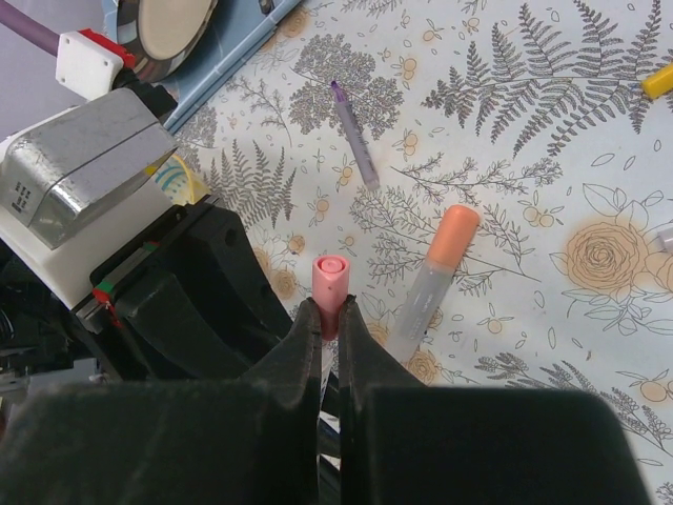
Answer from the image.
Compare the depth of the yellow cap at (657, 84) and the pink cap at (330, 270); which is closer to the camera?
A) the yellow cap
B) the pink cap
B)
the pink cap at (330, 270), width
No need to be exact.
1 cm.
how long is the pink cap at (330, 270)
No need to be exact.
3 cm.
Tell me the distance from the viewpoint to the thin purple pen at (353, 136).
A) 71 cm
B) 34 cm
B)
